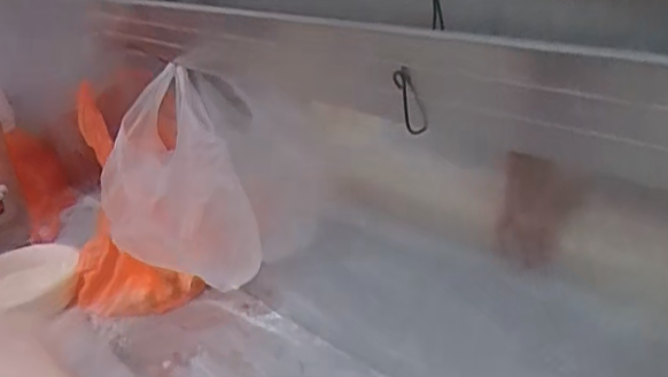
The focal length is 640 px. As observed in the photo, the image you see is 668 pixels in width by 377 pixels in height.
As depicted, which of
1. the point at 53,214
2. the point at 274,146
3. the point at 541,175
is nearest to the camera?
the point at 541,175

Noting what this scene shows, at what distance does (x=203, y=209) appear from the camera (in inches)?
30.41

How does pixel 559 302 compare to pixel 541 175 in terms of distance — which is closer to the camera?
pixel 541 175

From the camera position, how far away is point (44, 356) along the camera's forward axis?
2.882 ft

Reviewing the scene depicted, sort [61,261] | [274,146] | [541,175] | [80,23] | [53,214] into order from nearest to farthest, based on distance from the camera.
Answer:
[541,175], [274,146], [80,23], [61,261], [53,214]

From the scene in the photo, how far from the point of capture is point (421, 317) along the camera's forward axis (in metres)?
0.80

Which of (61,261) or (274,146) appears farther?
(61,261)

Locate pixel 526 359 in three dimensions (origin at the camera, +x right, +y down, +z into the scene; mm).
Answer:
(215, 191, 720)

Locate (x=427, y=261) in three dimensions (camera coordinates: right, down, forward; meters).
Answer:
(0.124, 0.097, 0.853)

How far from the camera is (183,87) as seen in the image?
815mm

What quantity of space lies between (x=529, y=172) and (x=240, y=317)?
579 mm

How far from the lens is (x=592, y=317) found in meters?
0.69

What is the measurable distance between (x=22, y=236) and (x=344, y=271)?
684 millimetres

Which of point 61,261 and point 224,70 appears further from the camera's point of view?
point 61,261

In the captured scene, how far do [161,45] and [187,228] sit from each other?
0.741ft

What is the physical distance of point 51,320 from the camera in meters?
0.97

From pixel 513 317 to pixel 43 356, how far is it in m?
0.62

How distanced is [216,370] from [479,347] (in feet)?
1.12

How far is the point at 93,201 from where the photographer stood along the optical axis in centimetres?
142.8

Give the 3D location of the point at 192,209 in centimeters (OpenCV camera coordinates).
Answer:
(-17.1, 2.6, 77.8)

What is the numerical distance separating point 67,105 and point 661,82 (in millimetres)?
1118

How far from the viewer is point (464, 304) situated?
783 millimetres

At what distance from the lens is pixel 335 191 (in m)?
1.05
